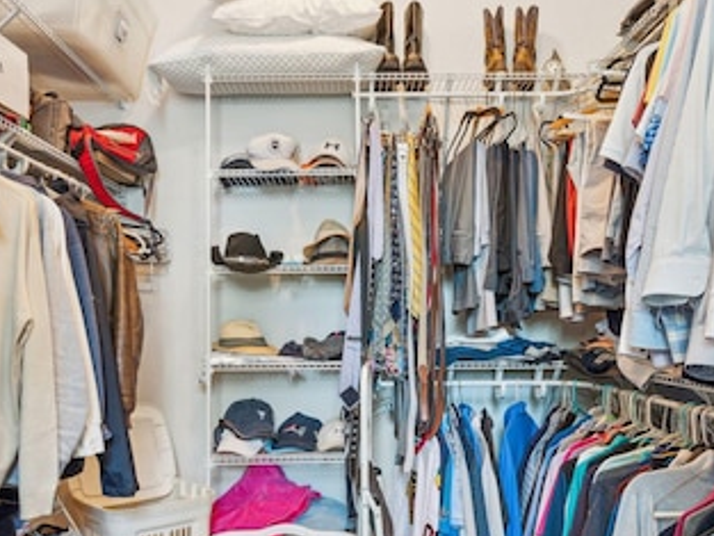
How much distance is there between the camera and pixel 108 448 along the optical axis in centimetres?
148

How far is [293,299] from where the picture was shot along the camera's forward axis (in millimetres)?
2508

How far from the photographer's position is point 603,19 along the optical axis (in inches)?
102

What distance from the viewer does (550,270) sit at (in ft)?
6.73

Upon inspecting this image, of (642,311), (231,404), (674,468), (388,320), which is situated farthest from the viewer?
(231,404)

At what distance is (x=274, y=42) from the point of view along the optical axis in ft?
7.39

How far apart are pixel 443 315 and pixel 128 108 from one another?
147 centimetres

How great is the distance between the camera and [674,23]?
4.10ft

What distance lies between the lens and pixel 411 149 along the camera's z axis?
2125mm

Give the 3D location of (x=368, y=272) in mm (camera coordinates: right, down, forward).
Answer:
(34, 20, 1987)

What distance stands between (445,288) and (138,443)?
119cm

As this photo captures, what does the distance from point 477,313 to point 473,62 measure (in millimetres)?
1029

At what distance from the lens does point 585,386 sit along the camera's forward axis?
2.24m

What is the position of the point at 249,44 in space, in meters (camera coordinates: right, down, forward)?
(-0.36, -0.73, 2.25)

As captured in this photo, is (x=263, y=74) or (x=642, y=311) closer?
(x=642, y=311)

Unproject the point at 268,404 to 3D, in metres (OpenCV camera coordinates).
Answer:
(-0.33, 0.51, 2.39)

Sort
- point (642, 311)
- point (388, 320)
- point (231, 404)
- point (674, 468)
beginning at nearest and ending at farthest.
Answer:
point (642, 311) < point (674, 468) < point (388, 320) < point (231, 404)

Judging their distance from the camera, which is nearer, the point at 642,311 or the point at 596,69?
the point at 642,311

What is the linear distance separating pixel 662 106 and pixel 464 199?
37.5 inches

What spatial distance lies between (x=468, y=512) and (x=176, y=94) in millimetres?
1848

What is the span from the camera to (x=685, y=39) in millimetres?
1171

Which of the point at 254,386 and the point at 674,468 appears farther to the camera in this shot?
the point at 254,386

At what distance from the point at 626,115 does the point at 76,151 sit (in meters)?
1.65
